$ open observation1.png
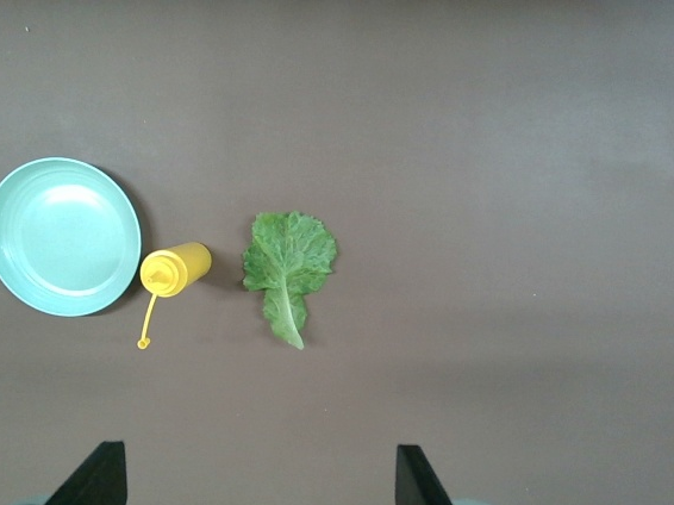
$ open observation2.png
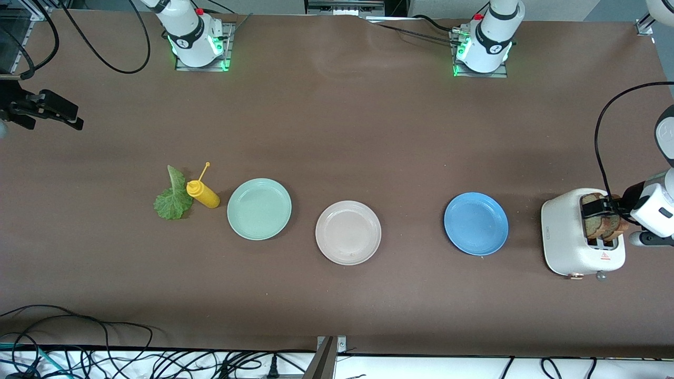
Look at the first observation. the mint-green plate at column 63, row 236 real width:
7.8 in.
